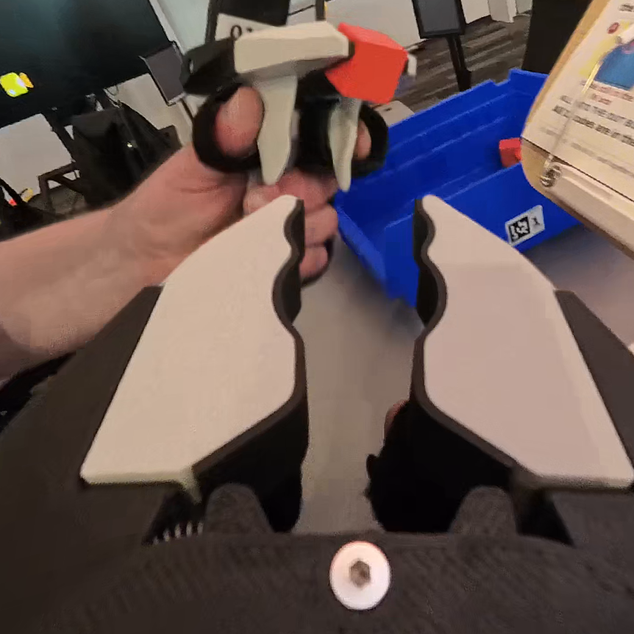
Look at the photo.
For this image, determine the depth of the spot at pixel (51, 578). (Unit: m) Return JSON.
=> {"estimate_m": 0.061}
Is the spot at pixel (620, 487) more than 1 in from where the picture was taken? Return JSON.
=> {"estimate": true}
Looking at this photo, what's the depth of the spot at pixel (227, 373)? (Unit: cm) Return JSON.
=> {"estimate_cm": 8.0}
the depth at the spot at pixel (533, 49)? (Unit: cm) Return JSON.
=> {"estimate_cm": 131.4}
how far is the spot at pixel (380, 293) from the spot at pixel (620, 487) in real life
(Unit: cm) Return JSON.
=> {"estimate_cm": 44.2}
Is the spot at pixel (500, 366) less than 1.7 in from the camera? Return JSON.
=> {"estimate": false}
